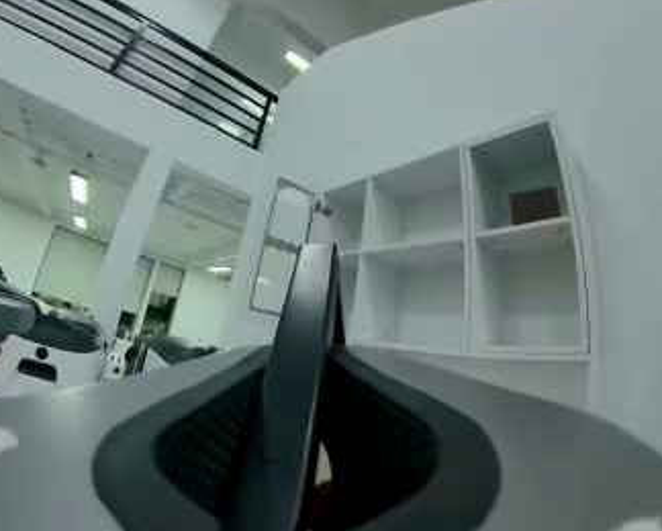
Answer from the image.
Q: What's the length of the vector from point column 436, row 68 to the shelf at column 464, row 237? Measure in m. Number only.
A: 1.15
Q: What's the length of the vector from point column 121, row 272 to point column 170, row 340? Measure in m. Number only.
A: 0.78
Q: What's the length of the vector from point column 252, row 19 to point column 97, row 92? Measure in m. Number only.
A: 2.48
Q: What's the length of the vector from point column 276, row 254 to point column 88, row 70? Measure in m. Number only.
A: 2.36
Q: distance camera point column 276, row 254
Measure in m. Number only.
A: 1.26
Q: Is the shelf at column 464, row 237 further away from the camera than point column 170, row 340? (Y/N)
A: N
